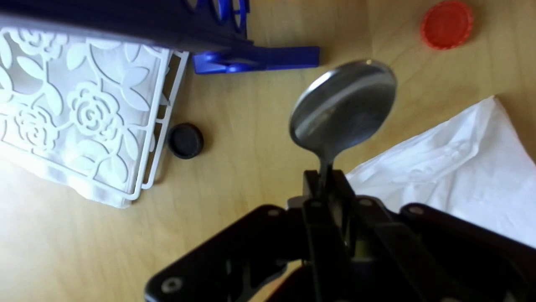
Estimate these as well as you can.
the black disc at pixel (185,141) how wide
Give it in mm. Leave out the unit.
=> 32
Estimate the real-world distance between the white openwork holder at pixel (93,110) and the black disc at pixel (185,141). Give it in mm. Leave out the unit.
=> 74
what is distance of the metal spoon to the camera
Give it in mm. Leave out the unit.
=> 138
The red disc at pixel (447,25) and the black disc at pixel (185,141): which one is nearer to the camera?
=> red disc
